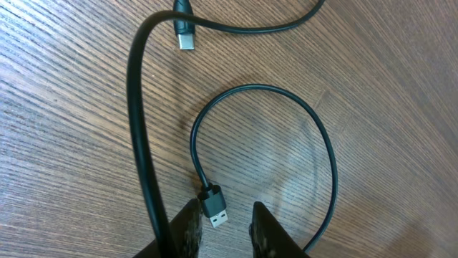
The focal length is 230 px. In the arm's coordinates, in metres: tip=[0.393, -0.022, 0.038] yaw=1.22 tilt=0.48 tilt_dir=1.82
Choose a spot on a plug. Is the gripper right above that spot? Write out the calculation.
Plug: at (210, 196)
Where the gripper would land: (196, 172)
Error right in the picture: about 0.008 m
Error up in the picture: about -0.016 m
Picture right, in the arm's axes = (cos(yaw), sin(yaw)) = (cos(1.22), sin(1.22)) = (0.344, 0.939)
Picture up, in the arm's axes = (-sin(yaw), cos(yaw)) = (-0.939, 0.344)
Move = error right * picture right + error up * picture up = 0.008 * (0.344, 0.939) + (-0.016) * (-0.939, 0.344) = (0.018, 0.002) m
Goal = tip + move = (0.393, -0.022) + (0.018, 0.002) = (0.411, -0.020) m
Distance to move = sqrt(0.018^2 + 0.002^2) = 0.018 m
Lined up (within 0.02 m)? 0.018 < 0.02, so yes
